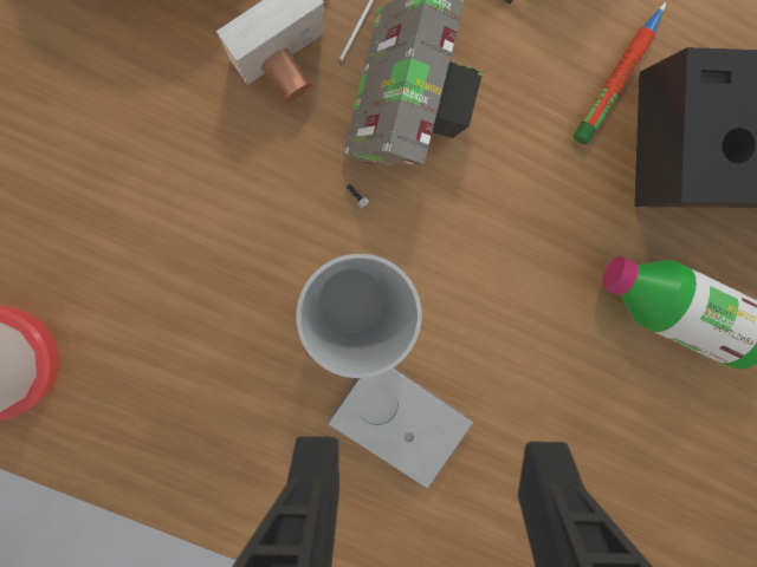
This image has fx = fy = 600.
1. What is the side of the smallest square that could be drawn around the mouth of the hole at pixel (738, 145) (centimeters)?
Approx. 3cm
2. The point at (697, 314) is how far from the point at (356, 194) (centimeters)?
Approx. 29cm
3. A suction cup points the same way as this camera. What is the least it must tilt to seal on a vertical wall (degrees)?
Approx. 83°
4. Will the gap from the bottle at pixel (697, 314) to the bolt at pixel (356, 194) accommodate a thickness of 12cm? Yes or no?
Yes
